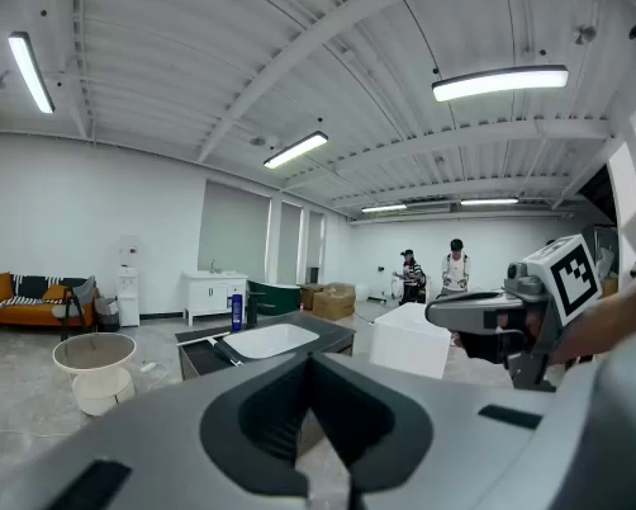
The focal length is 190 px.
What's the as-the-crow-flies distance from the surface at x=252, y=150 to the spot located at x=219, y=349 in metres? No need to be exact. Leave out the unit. 3.1
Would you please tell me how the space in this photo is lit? It is brightly lit by long white light fixtures on the ceiling.
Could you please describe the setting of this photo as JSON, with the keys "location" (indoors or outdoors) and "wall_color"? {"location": "indoors", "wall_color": "white"}
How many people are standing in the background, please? Two people
